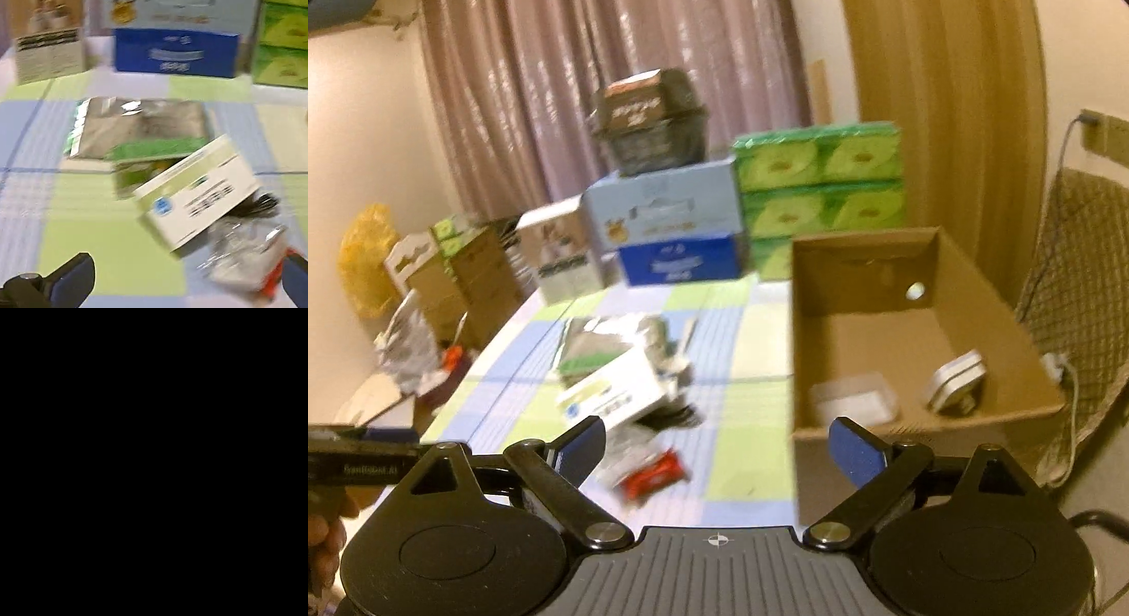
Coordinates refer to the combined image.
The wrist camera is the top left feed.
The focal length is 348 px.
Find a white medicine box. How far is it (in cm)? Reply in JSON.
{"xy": [197, 194], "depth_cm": 34.6}
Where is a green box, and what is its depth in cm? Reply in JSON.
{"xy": [145, 156], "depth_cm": 37.4}
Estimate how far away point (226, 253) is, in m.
0.312
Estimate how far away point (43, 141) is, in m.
0.449
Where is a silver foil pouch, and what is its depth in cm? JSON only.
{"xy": [141, 125], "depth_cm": 42.1}
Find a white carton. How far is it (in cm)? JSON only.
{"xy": [48, 26], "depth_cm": 50.4}
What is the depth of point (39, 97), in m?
0.526
